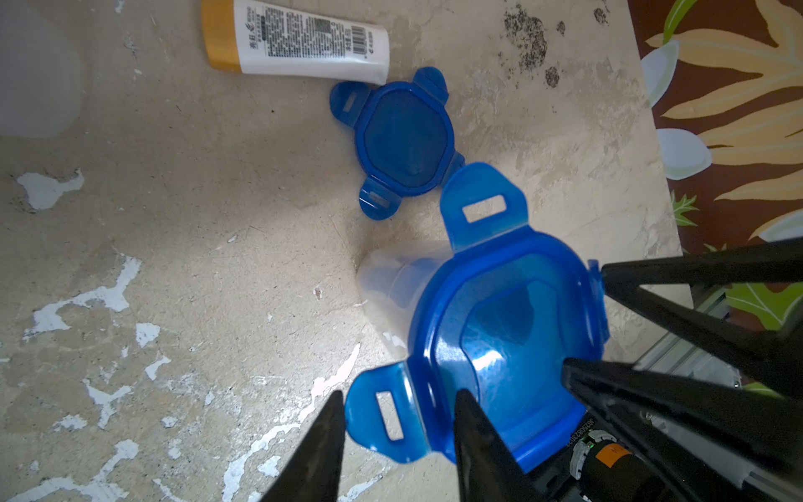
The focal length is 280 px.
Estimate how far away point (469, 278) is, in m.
0.10
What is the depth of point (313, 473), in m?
0.06
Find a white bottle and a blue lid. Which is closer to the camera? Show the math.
White bottle: pixel (266, 39), depth ≈ 18.0 cm
Blue lid: pixel (397, 117), depth ≈ 22.9 cm
Comparison: 18.0 < 22.9
Closer to the camera: white bottle
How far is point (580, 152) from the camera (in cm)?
30.3
